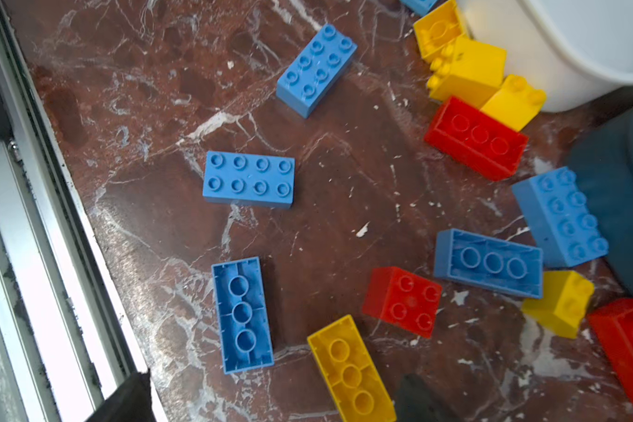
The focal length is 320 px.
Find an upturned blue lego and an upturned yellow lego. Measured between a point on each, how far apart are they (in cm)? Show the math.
Upturned blue lego: at (242, 314), depth ≈ 21.1 cm
Upturned yellow lego: at (350, 378), depth ≈ 20.2 cm
Offset in the image plane ≈ 7.8 cm
Depth offset = 21.1 − 20.2 = 0.9 cm
Distance = √(offset in the image plane² + depth offset²) = √(7.8² + 0.9²) = 7.9 cm
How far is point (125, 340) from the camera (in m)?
0.22
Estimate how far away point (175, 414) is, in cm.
21.1
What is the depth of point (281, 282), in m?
0.23
